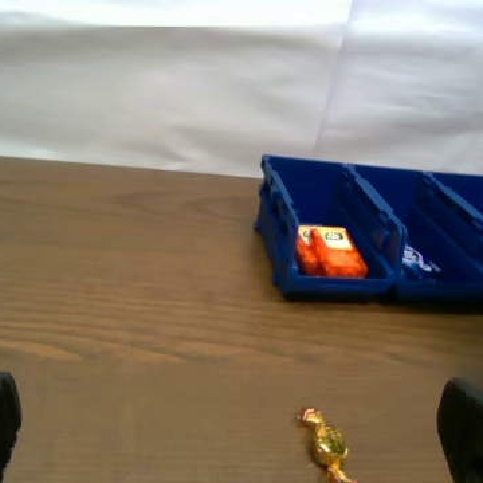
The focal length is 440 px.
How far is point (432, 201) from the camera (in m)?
0.47
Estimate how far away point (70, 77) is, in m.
0.52
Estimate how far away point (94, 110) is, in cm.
53.8
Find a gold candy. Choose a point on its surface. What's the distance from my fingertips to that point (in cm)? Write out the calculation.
Where the fingertips would meet: at (221, 403), depth ≈ 9.6 cm
Gold candy: at (329, 443), depth ≈ 26.6 cm
Ahead = object depth - fingertip depth = 26.6 - 9.6 = 17.0 cm
Right of the fingertips ≈ 6.7 cm
Down from the fingertips ≈ 8.8 cm
Total distance = √(ahead² + right² + down²) = √(17.0² + 6.7² + 8.8²) = 20.3 cm
